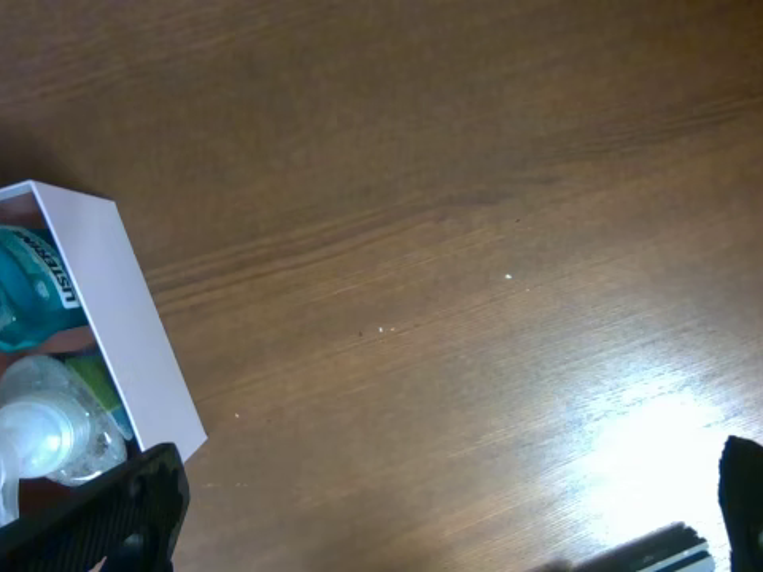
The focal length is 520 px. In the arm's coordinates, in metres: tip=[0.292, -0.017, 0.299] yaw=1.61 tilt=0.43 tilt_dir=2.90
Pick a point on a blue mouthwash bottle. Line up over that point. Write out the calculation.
Blue mouthwash bottle: at (2, 291)
Going straight down, the gripper lands at: (387, 322)
Error right in the image ~ -0.189 m
Error up in the image ~ 0.028 m
Image right, in the arm's axes = (cos(yaw), sin(yaw)) = (cos(1.61), sin(1.61)) = (-0.039, 0.999)
Image up, in the arm's axes = (-sin(yaw), cos(yaw)) = (-0.999, -0.039)
Move = error right * image right + error up * image up = -0.189 * (-0.039, 0.999) + 0.028 * (-0.999, -0.039) = (-0.021, -0.190) m
Target = tip + move = (0.292, -0.017) + (-0.021, -0.190) = (0.271, -0.207) m
Distance to move = sqrt((-0.021)**2 + (-0.190)**2) = 0.191 m
Lined up already (within 0.02 m)? 0.191 >= 0.02, so no
